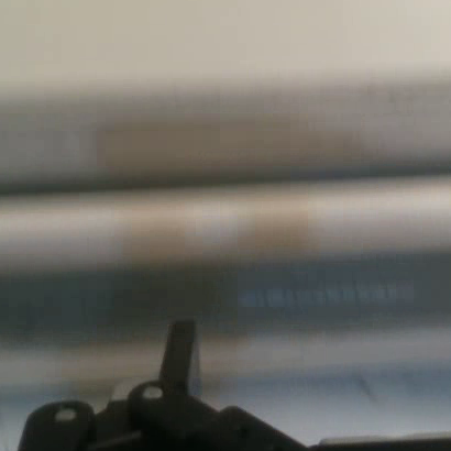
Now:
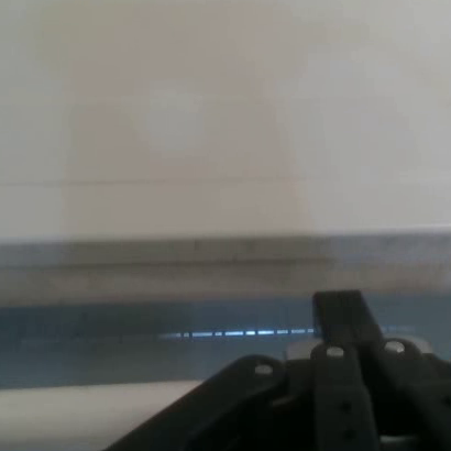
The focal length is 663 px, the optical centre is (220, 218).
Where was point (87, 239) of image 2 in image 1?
[90, 88]
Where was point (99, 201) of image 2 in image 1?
[100, 63]
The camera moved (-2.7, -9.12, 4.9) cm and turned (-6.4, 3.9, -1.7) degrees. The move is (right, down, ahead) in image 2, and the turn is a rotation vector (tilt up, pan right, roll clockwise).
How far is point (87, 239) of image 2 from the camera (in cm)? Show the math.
Match in image 1: (90, 88)
Lens distortion: small
Corrected for the turn = (90, 88) rotated by (6.4, -3.9, 1.7) degrees = (43, 2)
Parallax in y = 2 − 239 = -237 px
Pixels from centre = 2 − 218 = -216 px
Depth = (focal length × move down − pixels from centre × move ahead) / parallax = (663 × (-9.12) − (-216) × 4.9) / (-237) = (-6046.56 − (-1058.4)) / (-237) = -4988.16 / (-237) = 21.0 cm
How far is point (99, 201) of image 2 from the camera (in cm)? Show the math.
Match in image 1: (100, 63)
Lens distortion: small
Corrected for the turn = (100, 63) rotated by (6.4, -3.9, 1.7) degrees = (54, -25)
Parallax in y = -25 − 201 = -226 px
Pixels from centre = -25 − 218 = -243 px
Depth = (focal length × move down − pixels from centre × move ahead) / parallax = (663 × (-9.12) − (-243) × 4.9) / (-226) = (-6046.56 − (-1190.7)) / (-226) = -4855.86 / (-226) = 21.5 cm
